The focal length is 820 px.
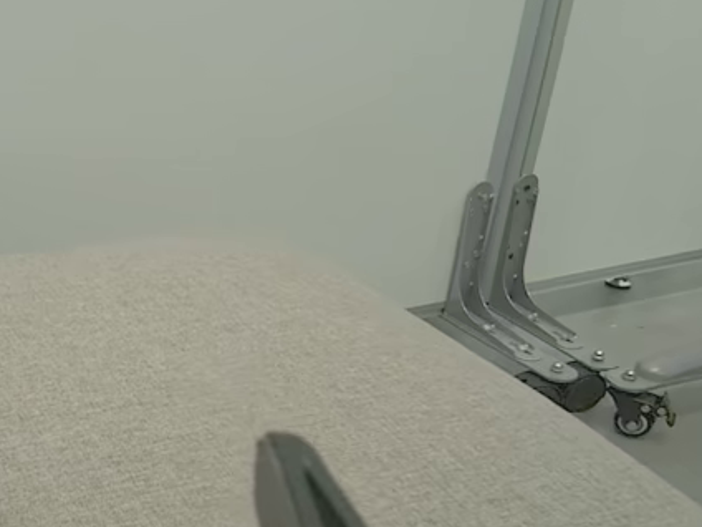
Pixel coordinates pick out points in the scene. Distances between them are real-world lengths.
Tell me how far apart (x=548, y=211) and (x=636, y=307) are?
29.1cm

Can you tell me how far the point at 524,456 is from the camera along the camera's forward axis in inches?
13.89

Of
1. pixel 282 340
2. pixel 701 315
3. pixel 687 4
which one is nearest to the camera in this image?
pixel 282 340

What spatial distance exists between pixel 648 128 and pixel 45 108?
817 mm

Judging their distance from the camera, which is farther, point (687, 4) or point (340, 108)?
point (687, 4)

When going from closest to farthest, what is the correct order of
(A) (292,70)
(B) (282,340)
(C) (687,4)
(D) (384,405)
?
(D) (384,405)
(B) (282,340)
(A) (292,70)
(C) (687,4)

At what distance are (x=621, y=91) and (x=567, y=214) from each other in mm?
162

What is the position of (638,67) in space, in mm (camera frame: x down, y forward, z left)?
(-234, 1217, -336)

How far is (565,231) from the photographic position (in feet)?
4.195

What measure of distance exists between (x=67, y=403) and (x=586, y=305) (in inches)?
44.92

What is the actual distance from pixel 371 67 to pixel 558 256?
0.447 meters

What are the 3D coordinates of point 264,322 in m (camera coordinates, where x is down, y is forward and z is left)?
(0.029, 0.429, 0.043)

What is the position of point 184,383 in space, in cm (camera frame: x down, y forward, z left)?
(5.1, 35.4, 6.9)

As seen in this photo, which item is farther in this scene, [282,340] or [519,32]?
[519,32]

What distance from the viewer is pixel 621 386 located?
3.495ft

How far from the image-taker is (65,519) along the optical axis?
0.257 meters

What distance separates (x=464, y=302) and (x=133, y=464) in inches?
37.45

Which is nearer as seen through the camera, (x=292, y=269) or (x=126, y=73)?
(x=292, y=269)

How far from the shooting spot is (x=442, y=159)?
43.29 inches

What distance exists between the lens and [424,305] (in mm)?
1183

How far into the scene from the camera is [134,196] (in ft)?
2.894

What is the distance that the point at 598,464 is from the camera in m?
0.361

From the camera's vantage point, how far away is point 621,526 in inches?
12.63
